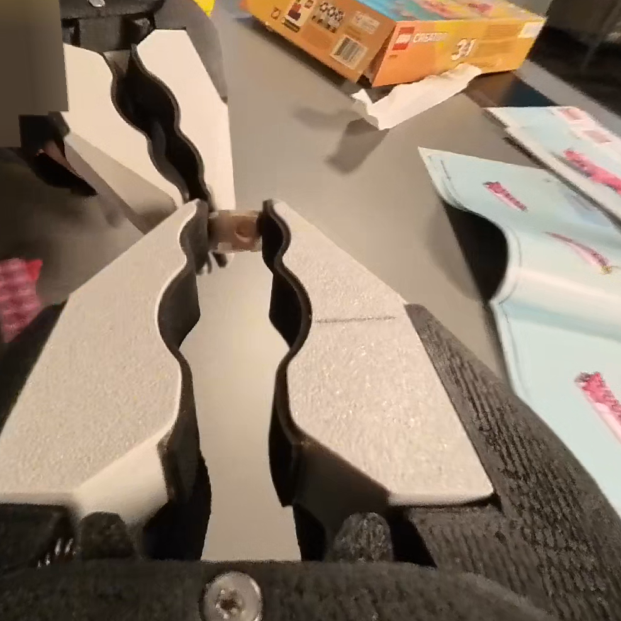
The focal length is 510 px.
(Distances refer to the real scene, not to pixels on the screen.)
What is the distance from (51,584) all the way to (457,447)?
53 mm

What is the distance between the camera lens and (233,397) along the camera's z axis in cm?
20.8

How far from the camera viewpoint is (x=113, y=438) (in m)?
0.070

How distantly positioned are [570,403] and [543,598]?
217 mm

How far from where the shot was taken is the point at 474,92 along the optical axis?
0.530m

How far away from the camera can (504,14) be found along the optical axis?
0.536 meters

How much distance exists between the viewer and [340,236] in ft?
0.988

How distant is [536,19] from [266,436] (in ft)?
1.898

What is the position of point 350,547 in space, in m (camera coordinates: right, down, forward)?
(0.004, 0.026, 0.063)

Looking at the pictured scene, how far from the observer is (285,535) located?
18.0 centimetres

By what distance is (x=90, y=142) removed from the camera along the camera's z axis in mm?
151

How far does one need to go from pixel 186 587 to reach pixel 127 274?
0.206 feet

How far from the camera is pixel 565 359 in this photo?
0.914 feet

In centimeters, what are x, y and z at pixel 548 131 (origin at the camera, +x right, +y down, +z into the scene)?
(21.2, -16.9, 48.7)

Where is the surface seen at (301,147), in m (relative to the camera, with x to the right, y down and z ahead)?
(-0.010, -0.121, 0.361)

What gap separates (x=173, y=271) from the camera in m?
0.101
